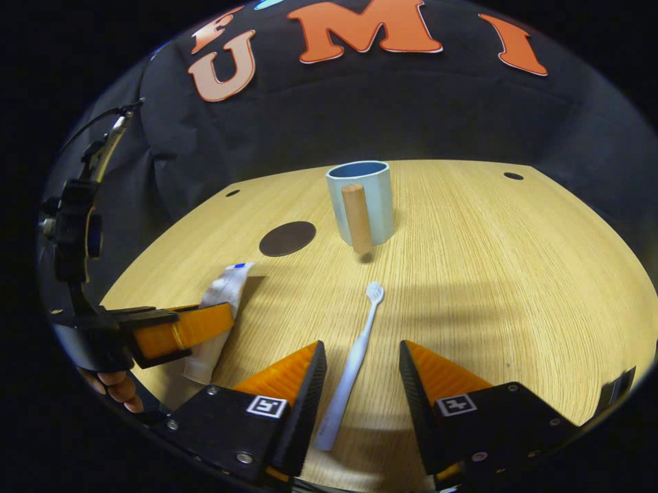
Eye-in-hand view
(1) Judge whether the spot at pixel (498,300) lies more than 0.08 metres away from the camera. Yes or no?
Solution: yes
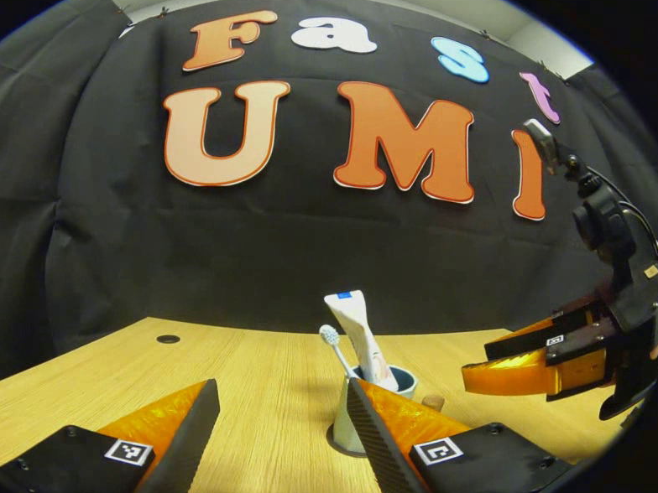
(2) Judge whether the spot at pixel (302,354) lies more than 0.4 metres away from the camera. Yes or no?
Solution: yes
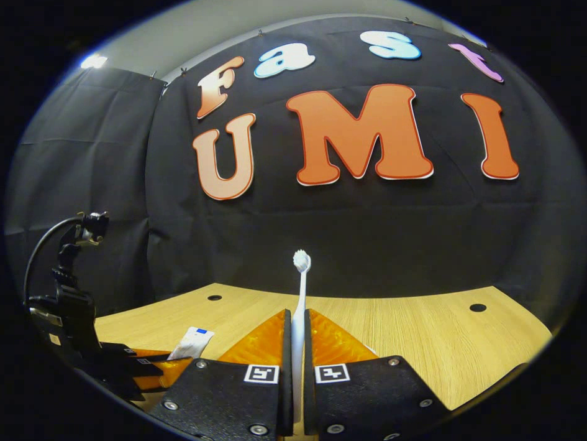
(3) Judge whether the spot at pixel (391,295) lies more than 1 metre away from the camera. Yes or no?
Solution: no
